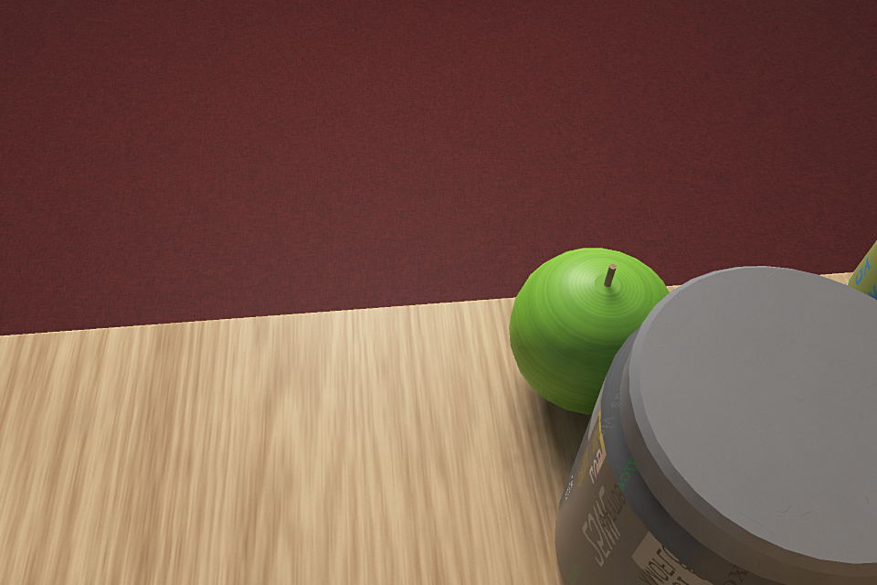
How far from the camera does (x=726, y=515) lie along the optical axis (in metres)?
0.154

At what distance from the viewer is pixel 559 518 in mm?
253

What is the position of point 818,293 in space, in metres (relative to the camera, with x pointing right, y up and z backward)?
(0.097, 0.000, -0.188)

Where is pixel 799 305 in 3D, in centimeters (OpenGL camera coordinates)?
(9.1, -0.3, -18.6)

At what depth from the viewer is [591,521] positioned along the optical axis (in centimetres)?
20.6

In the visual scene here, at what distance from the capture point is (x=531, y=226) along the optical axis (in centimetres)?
136.6

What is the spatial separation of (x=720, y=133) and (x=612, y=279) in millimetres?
1403

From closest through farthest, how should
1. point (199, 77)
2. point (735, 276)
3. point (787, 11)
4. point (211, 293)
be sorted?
point (735, 276)
point (211, 293)
point (199, 77)
point (787, 11)

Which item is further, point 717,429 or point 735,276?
point 735,276

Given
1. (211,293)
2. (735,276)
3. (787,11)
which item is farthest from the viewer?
(787,11)

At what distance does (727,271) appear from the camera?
192 mm

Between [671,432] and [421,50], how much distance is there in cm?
162.9

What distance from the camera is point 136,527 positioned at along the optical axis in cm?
26.8

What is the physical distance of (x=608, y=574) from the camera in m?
0.206

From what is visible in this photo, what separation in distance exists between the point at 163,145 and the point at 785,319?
4.880 feet

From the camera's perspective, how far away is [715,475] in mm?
159

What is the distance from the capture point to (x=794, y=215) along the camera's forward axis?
1.386 meters

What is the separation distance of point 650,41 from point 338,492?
166.1 cm

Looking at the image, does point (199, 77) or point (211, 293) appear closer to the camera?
point (211, 293)

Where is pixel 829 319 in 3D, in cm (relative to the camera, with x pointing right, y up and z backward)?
(9.7, -0.7, -18.3)

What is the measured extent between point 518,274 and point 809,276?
3.635ft

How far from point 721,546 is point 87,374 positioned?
25.4 centimetres
